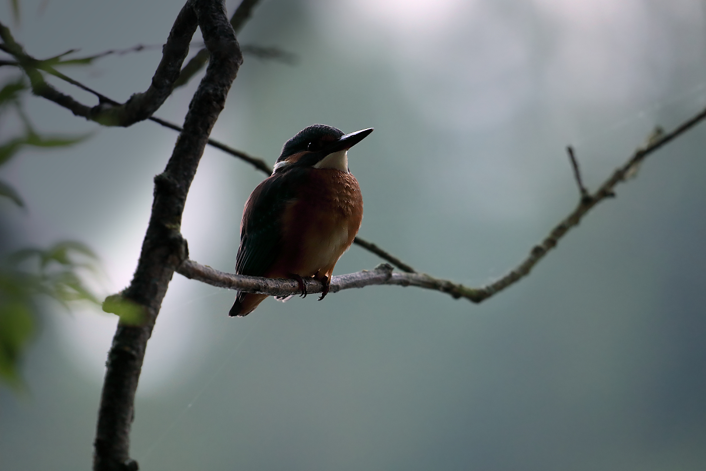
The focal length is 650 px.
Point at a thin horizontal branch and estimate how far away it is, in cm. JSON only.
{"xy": [318, 287], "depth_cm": 32.4}
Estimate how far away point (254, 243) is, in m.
0.345
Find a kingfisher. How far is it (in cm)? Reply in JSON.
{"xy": [300, 213], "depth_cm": 34.3}
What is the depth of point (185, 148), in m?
0.193
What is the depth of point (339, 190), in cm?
35.8
